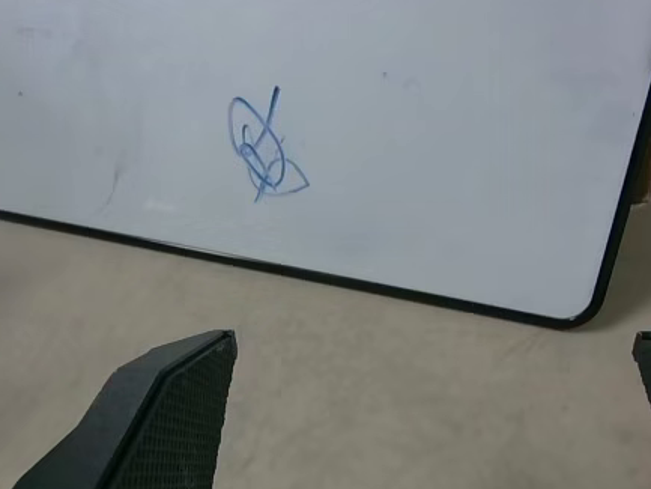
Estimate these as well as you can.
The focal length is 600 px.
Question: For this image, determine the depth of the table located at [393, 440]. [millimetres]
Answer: 186 millimeters from the camera.

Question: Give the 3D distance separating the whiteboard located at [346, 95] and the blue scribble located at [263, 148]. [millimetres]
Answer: I'd say 38 millimeters.

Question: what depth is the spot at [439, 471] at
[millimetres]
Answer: The camera is 177 millimeters from the spot at [439, 471].

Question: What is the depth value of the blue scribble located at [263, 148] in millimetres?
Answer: About 226 millimeters.

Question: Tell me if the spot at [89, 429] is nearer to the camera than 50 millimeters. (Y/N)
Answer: N.

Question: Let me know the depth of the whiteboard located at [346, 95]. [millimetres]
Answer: 211 millimeters from the camera.

